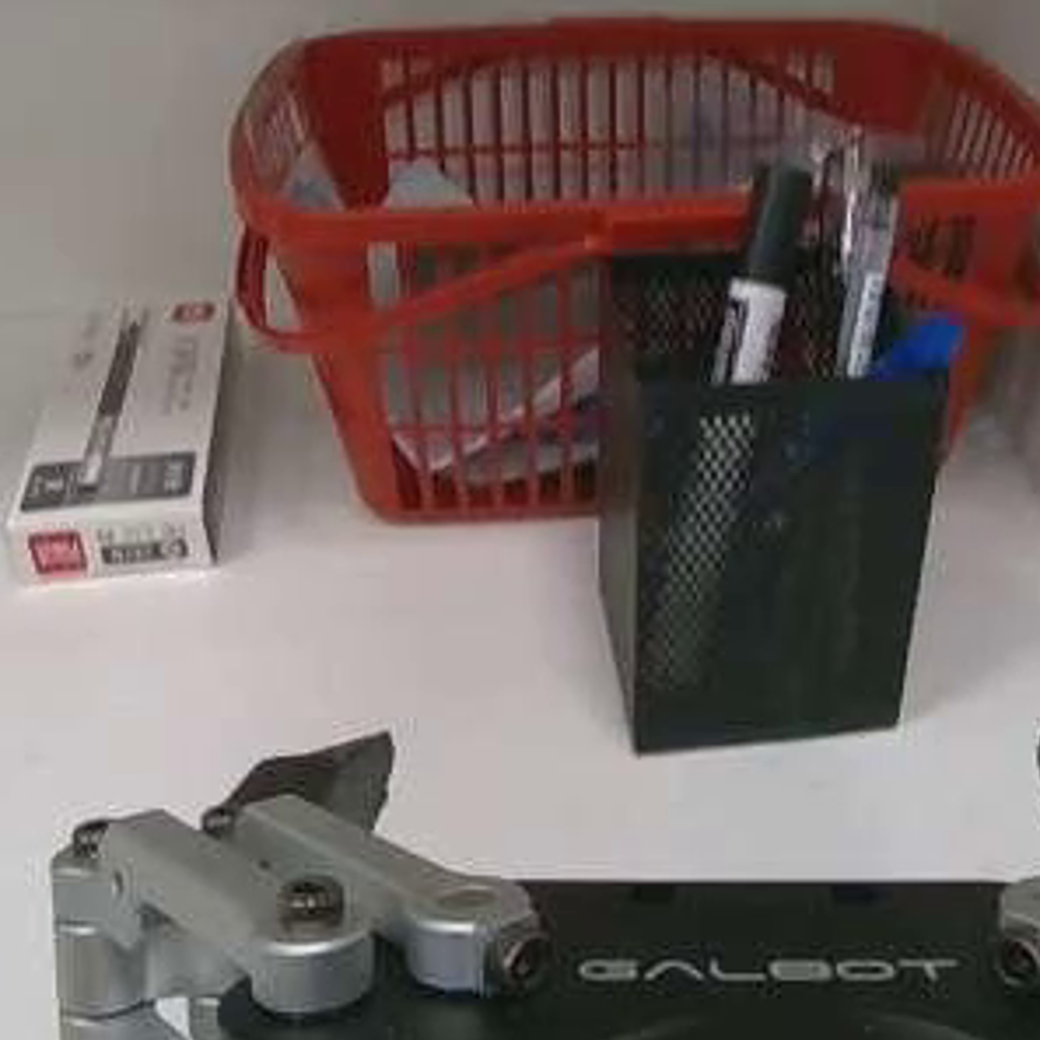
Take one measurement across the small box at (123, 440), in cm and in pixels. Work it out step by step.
Actual size: about 6.1 cm
Edge pixels: (32, 434), (217, 447)
Size in the image = sqrt((217 - 32)^2 + (447 - 434)^2) = 185 px
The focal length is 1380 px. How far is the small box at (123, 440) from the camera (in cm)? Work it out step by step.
Depth = focal length * actual size / size in the image = 1380 * 6.1 / 185 = 45.5 cm
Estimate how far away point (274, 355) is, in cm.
50.7
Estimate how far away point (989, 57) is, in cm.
48.4
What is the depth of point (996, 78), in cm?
46.1
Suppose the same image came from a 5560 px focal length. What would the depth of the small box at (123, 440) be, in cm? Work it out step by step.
Depth = focal length * actual size / size in the image = 5560 * 6.1 / 185 = 183.3 cm
